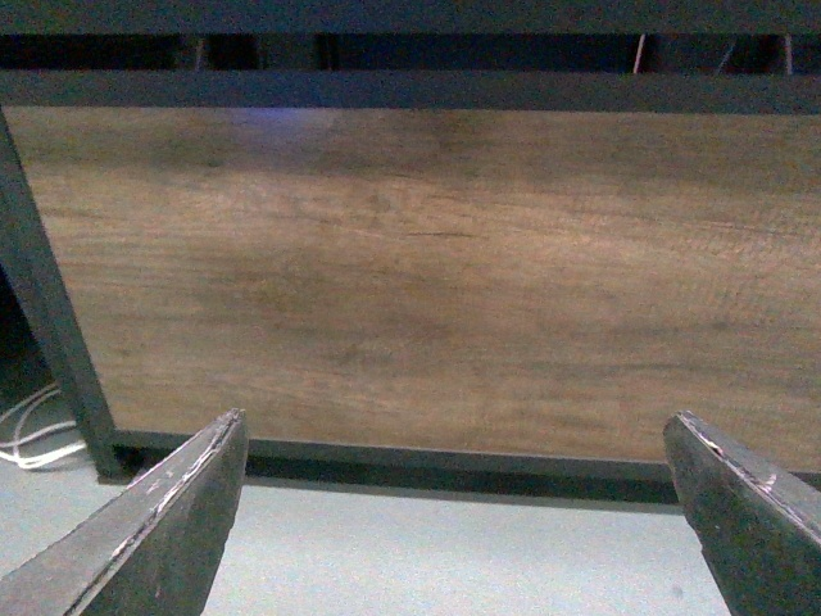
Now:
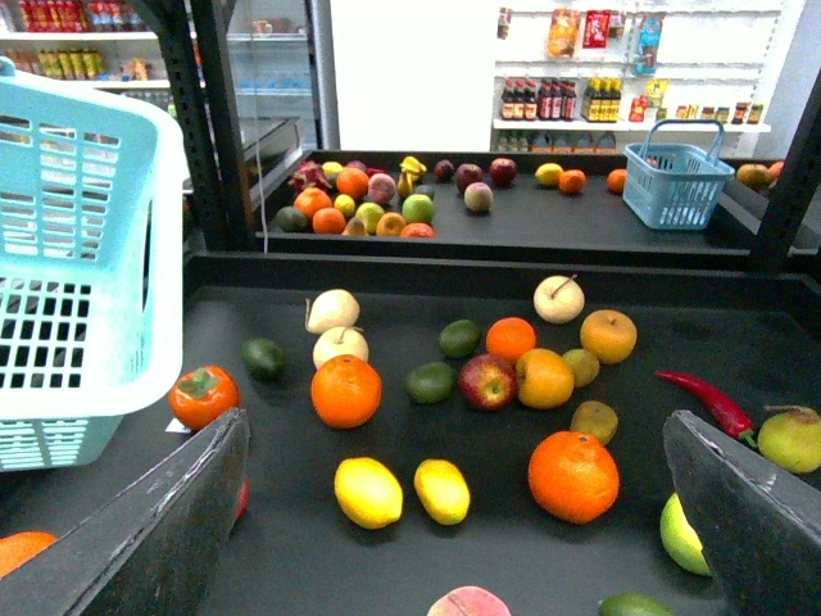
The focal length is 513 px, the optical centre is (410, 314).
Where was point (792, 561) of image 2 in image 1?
on the gripper
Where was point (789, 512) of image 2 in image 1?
on the gripper
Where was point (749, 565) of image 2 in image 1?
on the gripper
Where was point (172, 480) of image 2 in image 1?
on the gripper
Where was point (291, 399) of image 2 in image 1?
hidden
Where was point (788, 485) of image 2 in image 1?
on the gripper
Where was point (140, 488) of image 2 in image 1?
on the gripper
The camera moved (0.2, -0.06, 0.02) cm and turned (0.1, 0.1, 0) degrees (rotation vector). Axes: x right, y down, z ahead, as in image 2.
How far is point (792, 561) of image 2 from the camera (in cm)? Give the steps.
Match in image 1: it moves with the camera, so can't triangulate
Estimated depth: about 7.1 cm
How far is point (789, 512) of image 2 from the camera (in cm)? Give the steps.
Match in image 1: it moves with the camera, so can't triangulate
Estimated depth: about 7.1 cm
